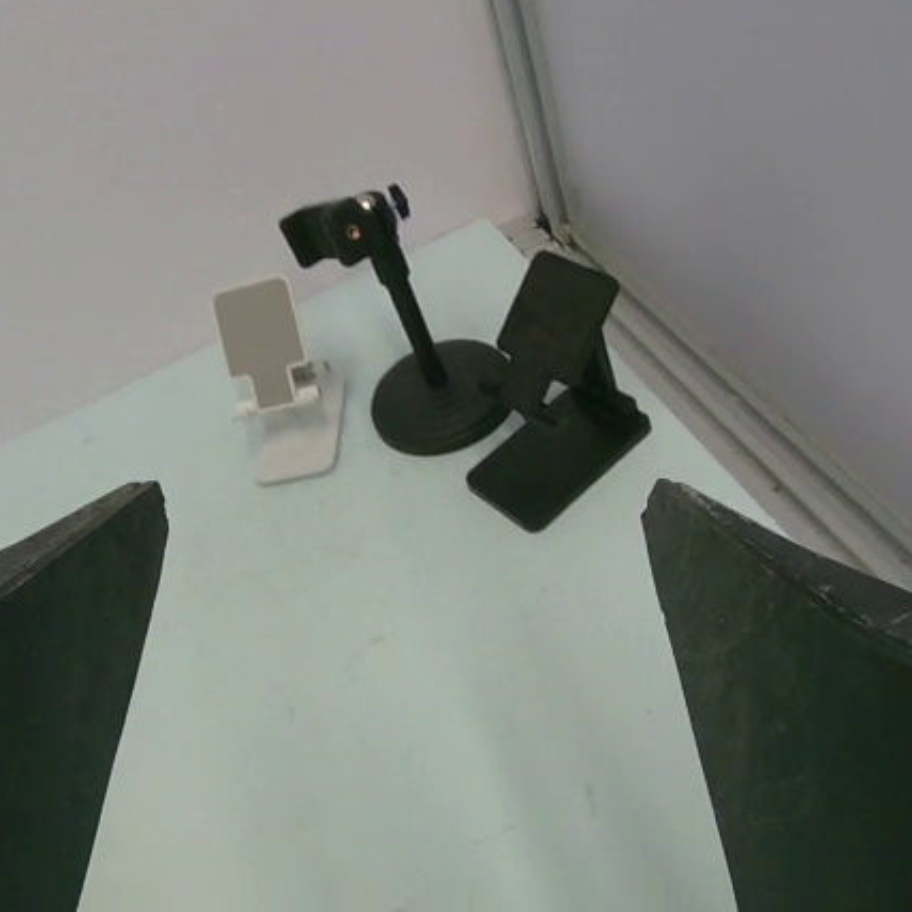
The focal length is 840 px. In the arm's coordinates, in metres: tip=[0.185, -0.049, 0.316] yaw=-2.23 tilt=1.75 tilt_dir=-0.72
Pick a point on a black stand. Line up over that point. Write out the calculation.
Black stand: at (573, 436)
Spot straight below the gripper: below the picture
Gap right in the picture ≈ 0.017 m
Gap up in the picture ≈ 0.304 m
Picture right, in the arm's axes = (cos(yaw), sin(yaw)) = (cos(-2.23), sin(-2.23)) = (-0.612, -0.790)
Picture up, in the arm's axes = (-sin(yaw), cos(yaw)) = (0.790, -0.612)
Move = gap right × picture right + gap up × picture up = 0.017 × (-0.612, -0.790) + 0.304 × (0.790, -0.612) = (0.230, -0.199) m
Goal = tip + move = (0.185, -0.049) + (0.230, -0.199) = (0.415, -0.248) m
Distance to move = √(0.230² + (-0.199)²) = 0.304 m
Lined up already (within 0.02 m)? 0.304 ≥ 0.02, so no
